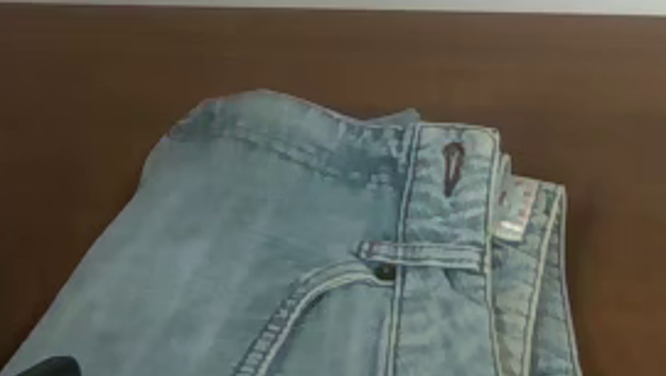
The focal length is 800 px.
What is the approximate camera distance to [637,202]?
397 mm

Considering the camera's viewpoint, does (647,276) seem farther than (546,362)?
Yes

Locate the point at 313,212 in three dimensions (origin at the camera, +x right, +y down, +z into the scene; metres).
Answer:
(-0.007, 0.010, 0.355)

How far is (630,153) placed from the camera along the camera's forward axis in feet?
1.423

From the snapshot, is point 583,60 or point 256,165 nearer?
point 256,165

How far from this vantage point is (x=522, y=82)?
20.28 inches

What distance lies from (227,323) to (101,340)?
0.042 meters

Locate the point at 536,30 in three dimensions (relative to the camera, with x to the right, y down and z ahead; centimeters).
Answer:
(15.3, -11.8, 57.8)

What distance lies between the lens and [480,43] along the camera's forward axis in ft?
1.872

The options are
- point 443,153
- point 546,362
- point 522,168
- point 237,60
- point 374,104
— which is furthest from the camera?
point 237,60

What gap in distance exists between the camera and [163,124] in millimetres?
518

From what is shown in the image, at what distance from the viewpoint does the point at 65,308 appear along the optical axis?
0.321 m

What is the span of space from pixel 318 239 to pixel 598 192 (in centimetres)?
16.1

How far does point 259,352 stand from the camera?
0.299 meters

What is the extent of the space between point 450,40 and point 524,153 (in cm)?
16.2

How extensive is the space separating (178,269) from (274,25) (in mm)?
334

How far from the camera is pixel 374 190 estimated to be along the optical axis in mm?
360

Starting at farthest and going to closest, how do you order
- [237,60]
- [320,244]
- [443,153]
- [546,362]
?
1. [237,60]
2. [443,153]
3. [320,244]
4. [546,362]

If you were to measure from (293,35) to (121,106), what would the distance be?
13.9 cm

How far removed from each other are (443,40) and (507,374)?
0.349m

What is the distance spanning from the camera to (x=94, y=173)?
1.564ft

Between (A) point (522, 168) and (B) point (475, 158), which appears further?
(A) point (522, 168)

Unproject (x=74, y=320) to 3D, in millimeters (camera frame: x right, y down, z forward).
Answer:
(-90, 47, 316)
